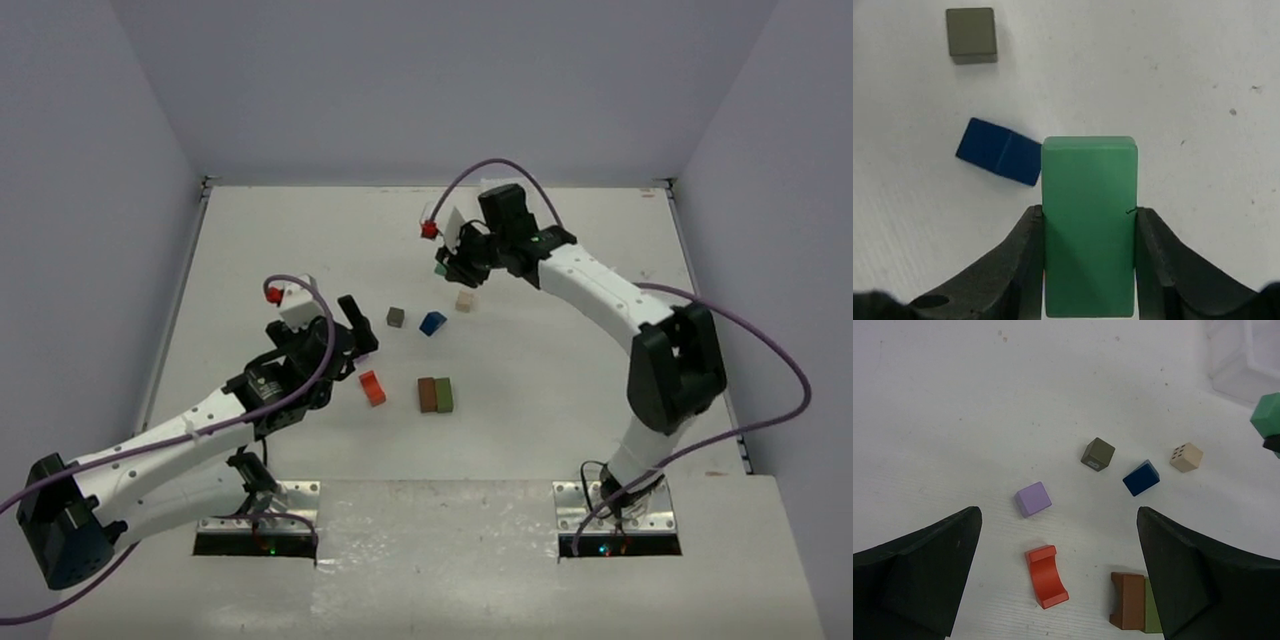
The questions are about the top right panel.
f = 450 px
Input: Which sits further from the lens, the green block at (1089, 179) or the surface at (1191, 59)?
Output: The surface at (1191, 59) is farther.
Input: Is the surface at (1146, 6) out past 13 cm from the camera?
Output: Yes
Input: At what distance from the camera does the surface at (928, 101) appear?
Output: 30.2 cm, roughly.
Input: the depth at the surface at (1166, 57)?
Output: 32.2 cm.
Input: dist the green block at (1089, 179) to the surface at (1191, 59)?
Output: ~22.2 cm
